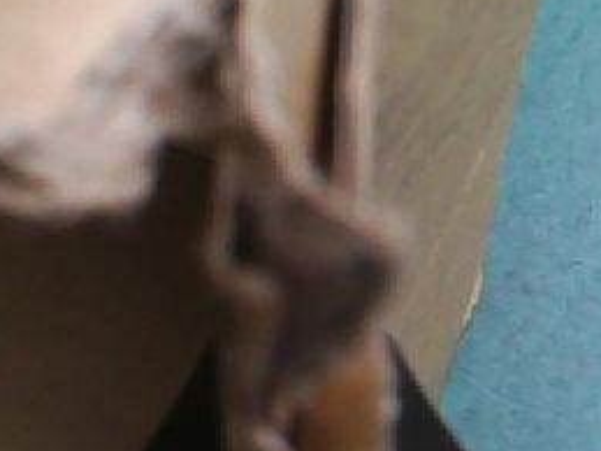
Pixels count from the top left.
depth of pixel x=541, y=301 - 24.9 centimeters
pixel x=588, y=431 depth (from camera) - 23.8 centimeters
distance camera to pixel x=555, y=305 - 24.8 centimeters
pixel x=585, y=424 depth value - 23.9 centimeters
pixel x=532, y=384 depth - 24.2 centimeters
